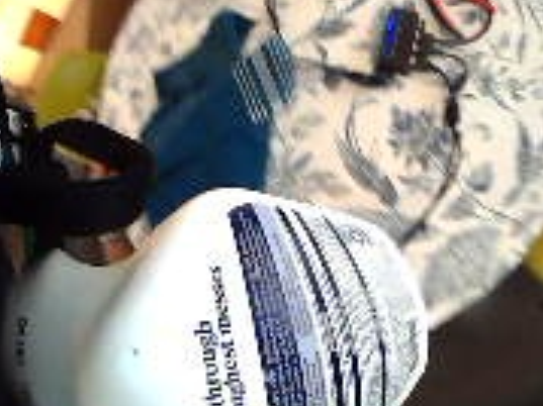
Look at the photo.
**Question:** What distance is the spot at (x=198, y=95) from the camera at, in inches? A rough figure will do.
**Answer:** 12 inches

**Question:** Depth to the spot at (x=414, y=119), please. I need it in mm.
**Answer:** 211 millimetres

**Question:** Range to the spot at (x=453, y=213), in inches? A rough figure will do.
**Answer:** 8 inches

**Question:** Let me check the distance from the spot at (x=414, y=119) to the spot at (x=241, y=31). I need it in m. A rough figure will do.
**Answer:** 0.27 metres

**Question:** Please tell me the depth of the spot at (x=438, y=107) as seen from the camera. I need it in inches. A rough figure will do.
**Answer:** 8 inches

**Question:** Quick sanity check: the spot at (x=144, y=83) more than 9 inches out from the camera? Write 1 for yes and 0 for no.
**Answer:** 1

